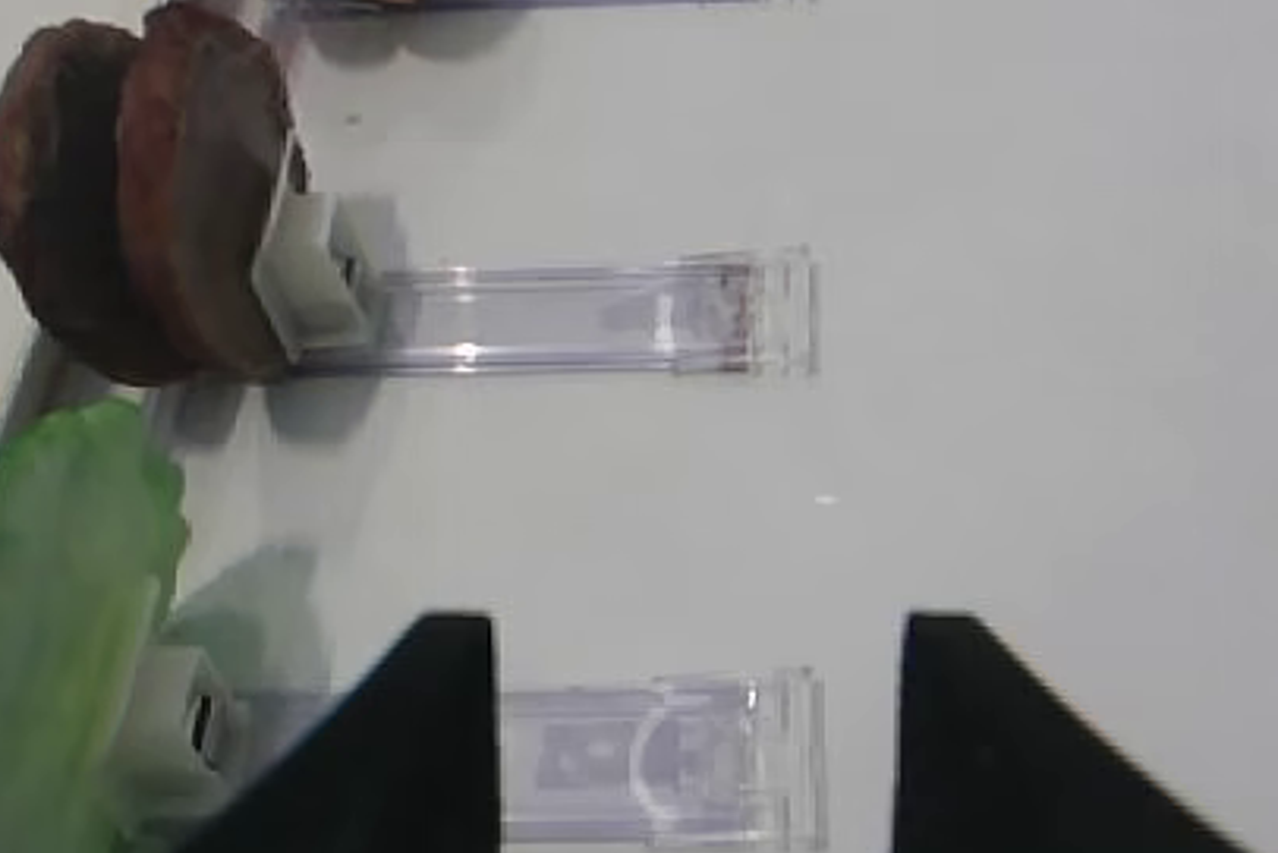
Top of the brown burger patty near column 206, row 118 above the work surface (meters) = 0.094
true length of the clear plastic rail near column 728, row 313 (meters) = 0.120
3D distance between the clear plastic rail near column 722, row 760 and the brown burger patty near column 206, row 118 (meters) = 0.187
